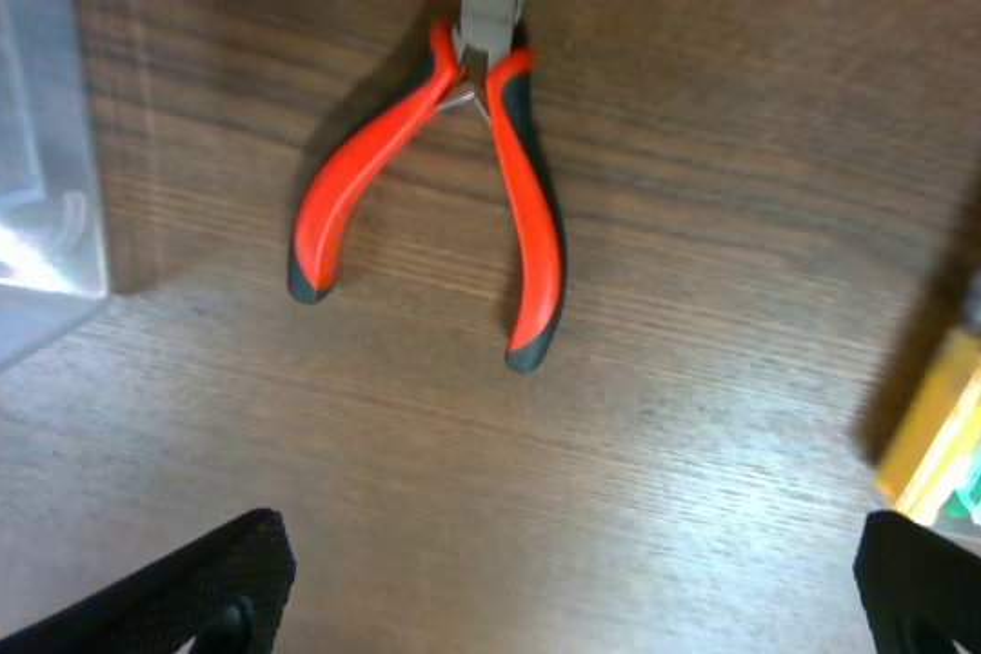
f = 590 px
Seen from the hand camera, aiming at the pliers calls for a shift up.
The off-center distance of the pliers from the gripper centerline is 2.4 cm to the left.
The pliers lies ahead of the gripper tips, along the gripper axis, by 7.9 cm.
